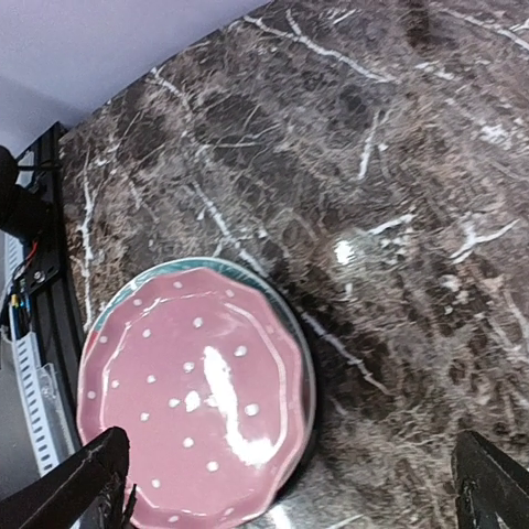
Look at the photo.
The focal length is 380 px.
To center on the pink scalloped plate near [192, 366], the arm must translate left.
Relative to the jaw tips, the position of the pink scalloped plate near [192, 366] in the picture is higher.
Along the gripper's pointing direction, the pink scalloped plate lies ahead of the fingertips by 136 millimetres.
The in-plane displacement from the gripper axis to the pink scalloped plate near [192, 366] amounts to 70 millimetres to the left and 85 millimetres down.
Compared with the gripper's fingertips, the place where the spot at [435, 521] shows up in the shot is lower.
